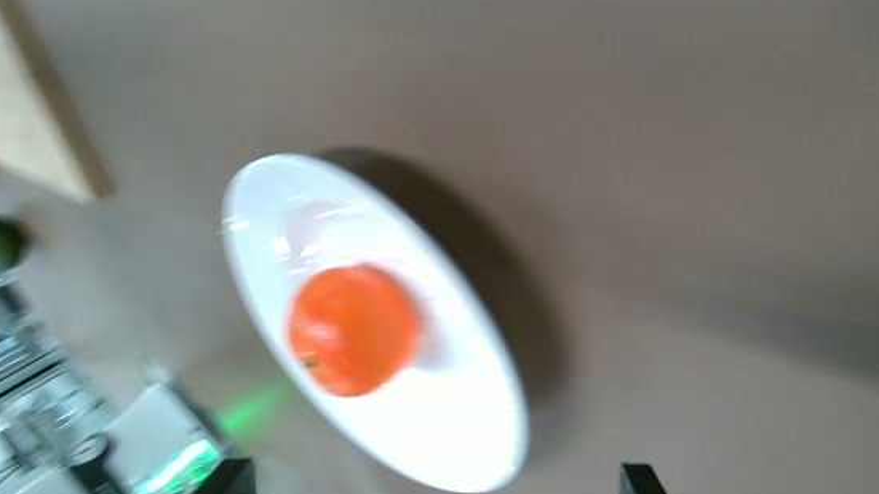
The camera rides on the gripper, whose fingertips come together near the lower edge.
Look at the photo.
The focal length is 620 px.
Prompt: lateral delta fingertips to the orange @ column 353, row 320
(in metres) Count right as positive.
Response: -0.053

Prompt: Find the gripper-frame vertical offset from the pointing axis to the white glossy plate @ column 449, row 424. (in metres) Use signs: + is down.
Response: 0.062

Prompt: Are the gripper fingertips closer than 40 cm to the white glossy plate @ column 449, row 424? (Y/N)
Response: Y

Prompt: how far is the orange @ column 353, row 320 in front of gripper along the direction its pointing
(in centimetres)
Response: 15.0

